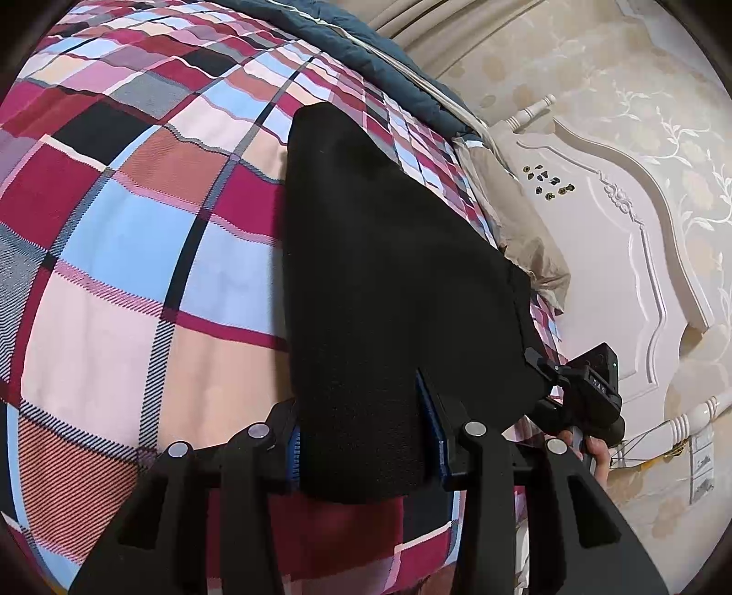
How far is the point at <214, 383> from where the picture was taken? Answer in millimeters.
101
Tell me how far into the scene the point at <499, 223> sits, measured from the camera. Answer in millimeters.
554
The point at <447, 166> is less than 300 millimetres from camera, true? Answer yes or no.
No
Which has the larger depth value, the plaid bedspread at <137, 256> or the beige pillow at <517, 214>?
beige pillow
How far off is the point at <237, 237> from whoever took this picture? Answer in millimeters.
137
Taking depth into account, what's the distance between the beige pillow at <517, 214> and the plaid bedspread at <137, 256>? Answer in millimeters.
663
